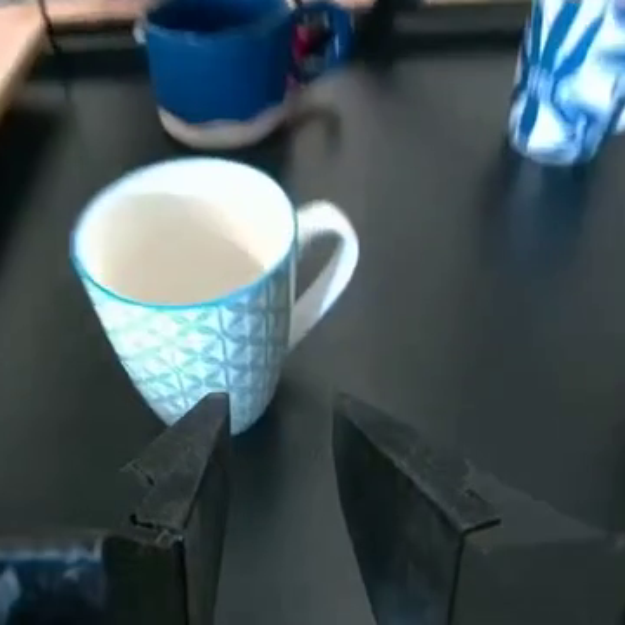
Question: Is it untrue that the striped mug at (x=589, y=70) is not left of the blue mug at (x=217, y=63)?
Answer: no

Question: Would the striped mug at (x=589, y=70) be on the right or left hand side of a person facing the camera head-on?
Answer: left

Question: Say someone nudges the blue mug at (x=217, y=63) straight toward the middle of the picture. Would it slide left or right?
Answer: right

